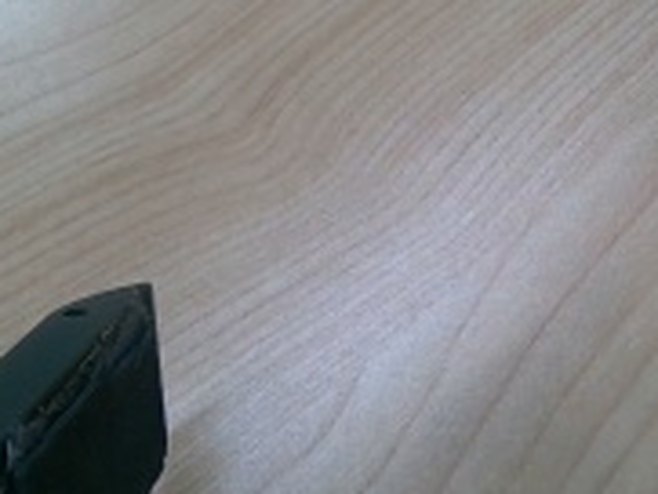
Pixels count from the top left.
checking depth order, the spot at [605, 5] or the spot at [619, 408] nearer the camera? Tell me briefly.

The spot at [619, 408].

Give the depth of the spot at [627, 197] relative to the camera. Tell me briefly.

The camera is 0.138 metres from the spot at [627, 197].

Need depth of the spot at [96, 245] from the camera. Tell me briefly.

It's roughly 0.132 metres from the lens.

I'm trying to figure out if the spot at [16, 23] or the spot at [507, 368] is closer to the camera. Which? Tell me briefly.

It looks like the spot at [507, 368] is nearer.

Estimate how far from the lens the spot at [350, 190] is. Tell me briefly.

Approximately 0.137 metres.

